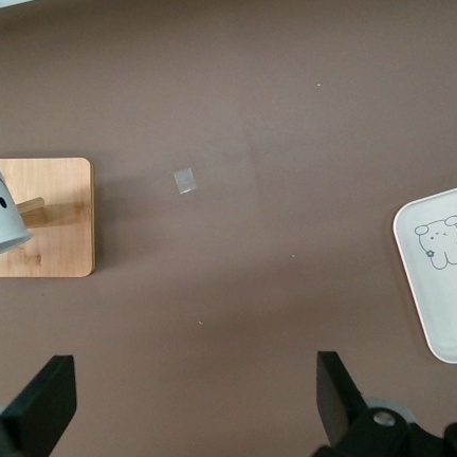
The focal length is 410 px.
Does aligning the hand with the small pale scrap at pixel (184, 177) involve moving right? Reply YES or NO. NO.
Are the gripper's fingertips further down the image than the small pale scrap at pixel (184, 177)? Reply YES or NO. YES.
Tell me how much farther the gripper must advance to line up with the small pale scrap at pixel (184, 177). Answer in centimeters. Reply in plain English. Along where the gripper points, the separation between its tips and the small pale scrap at pixel (184, 177) is 39.1 centimeters.
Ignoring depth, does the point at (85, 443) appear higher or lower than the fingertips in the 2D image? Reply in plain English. The point at (85, 443) is lower in the 2D image.
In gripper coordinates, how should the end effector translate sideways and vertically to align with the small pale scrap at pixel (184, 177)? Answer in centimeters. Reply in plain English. To center the small pale scrap at pixel (184, 177) on the tool axis, the gripper moves 4.3 centimeters left and 6.9 centimeters up.
